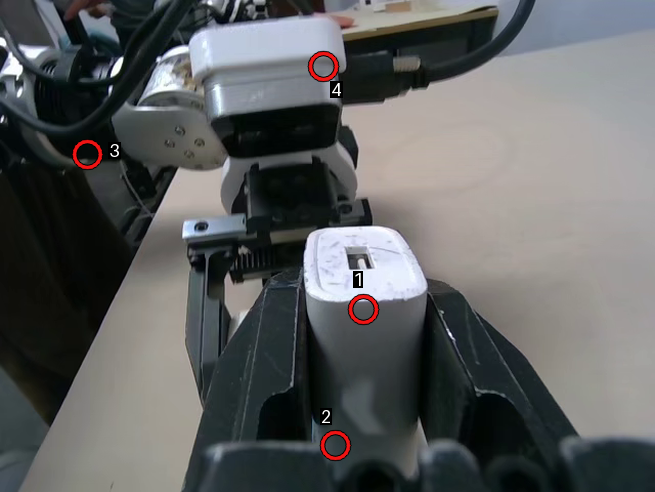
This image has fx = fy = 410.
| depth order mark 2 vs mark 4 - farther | Mark 4. |
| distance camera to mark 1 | 68 mm. |
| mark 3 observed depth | 247 mm. |
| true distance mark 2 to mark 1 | 29 mm. |
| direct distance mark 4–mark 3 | 199 mm. |
